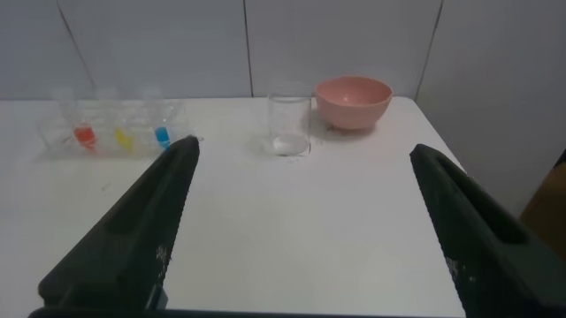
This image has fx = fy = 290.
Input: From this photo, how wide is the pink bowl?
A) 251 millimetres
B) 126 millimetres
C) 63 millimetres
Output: B
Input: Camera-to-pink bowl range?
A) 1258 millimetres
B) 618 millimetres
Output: B
